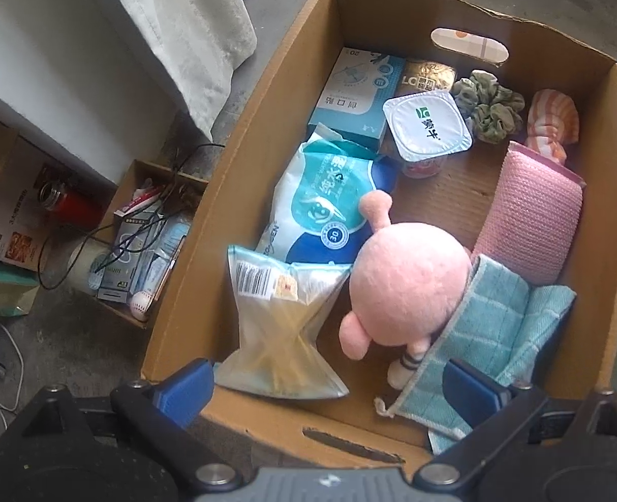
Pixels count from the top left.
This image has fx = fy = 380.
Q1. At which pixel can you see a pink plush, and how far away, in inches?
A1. (409, 279), 9.9 inches

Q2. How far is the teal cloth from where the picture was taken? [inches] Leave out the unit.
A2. 10.8

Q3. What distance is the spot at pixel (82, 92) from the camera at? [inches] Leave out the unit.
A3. 23.5

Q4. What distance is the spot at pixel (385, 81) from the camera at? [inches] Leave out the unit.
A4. 14.0

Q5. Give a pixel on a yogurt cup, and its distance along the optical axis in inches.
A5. (427, 129), 11.6 inches

